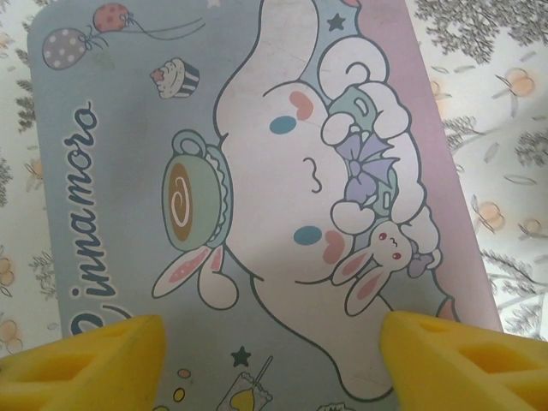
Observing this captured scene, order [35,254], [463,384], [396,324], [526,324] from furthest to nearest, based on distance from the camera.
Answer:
1. [35,254]
2. [526,324]
3. [396,324]
4. [463,384]

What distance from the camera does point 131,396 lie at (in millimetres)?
74

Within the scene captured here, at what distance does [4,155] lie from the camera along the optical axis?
0.20m

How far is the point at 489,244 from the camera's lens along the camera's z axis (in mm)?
160

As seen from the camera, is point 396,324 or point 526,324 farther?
point 526,324

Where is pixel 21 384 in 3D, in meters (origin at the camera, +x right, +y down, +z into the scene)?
(-0.046, 0.032, 0.059)

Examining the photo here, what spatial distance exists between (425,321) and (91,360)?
3.10 inches

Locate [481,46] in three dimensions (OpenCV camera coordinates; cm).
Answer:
(10.6, -8.2, 17.1)

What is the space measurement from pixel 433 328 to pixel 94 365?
0.249 feet

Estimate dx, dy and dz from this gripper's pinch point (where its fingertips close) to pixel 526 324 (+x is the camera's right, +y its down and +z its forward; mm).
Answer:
(114, 21, 60)

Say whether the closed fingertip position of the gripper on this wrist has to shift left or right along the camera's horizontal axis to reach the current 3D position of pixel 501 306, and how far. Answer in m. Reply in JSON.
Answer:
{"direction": "right", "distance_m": 0.104}

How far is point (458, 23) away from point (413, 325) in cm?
16.5

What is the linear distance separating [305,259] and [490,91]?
0.471 ft

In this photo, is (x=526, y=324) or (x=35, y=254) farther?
(x=35, y=254)

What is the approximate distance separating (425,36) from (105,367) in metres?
0.20

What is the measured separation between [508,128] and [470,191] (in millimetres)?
37

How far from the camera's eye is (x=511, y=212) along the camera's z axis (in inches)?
6.30

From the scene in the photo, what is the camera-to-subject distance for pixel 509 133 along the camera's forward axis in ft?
0.54

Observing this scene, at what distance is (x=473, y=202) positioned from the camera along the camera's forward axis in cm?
16.3

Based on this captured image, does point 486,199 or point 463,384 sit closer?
point 463,384

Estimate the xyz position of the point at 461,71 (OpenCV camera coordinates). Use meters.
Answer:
(0.095, -0.070, 0.171)

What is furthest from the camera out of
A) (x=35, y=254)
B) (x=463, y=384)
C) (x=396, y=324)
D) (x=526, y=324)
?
(x=35, y=254)

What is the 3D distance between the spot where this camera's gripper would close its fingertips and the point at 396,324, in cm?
3.3

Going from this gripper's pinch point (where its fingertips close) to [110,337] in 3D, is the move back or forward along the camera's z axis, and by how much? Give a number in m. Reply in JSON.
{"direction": "back", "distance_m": 0.017}

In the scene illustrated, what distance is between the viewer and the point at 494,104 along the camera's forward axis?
167mm

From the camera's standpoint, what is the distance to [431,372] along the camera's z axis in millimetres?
77

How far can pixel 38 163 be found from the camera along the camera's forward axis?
19.7cm
